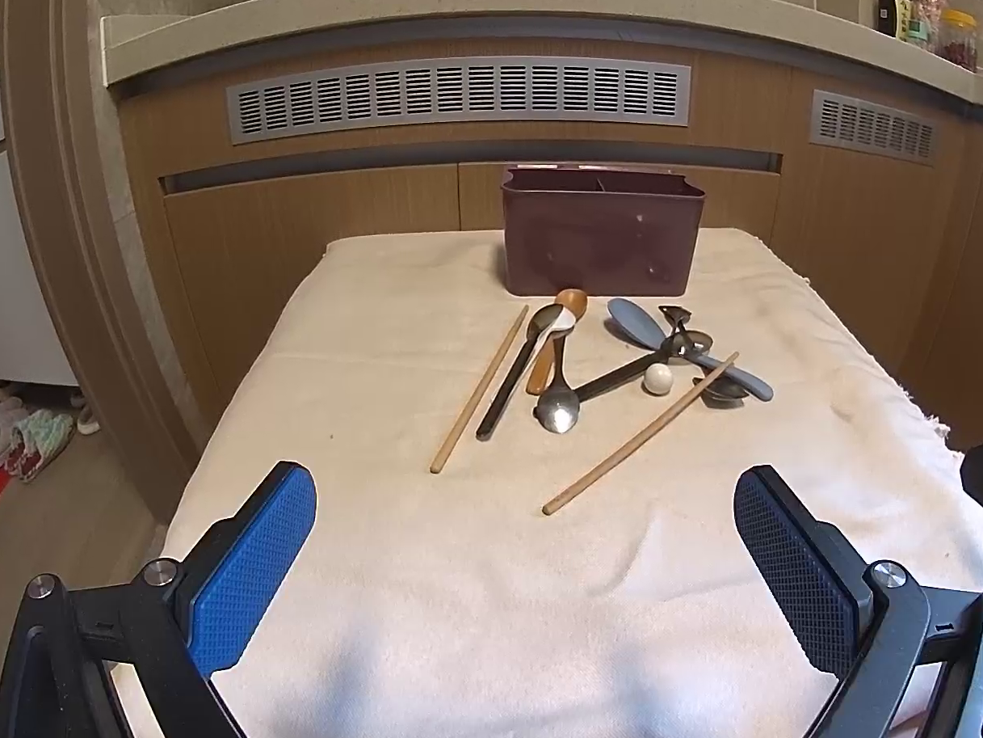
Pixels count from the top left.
Query: What distance is there between the white cloth located at x=455, y=652 and the grey vent grille located at x=482, y=86 (metres)? Use a full sentence.
Result: The white cloth located at x=455, y=652 and the grey vent grille located at x=482, y=86 are 0.555 m apart.
Query: how wide would u say the purple oblong plastic utensil caddy is
(in metres) Use a full sentence.
Result: The purple oblong plastic utensil caddy is roughly 0.179 m across.
